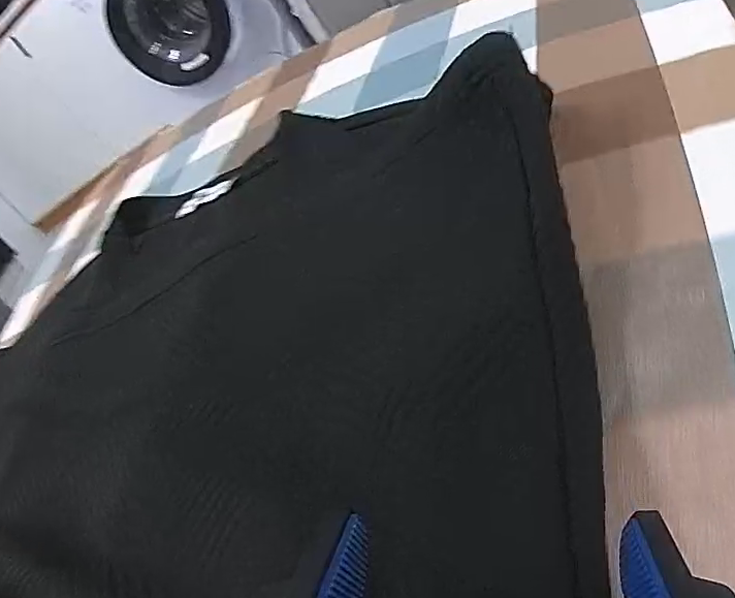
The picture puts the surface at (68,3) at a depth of 2050mm.
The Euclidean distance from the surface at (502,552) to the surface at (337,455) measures 75mm.
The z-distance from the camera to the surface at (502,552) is 162mm.
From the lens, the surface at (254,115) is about 576mm away.
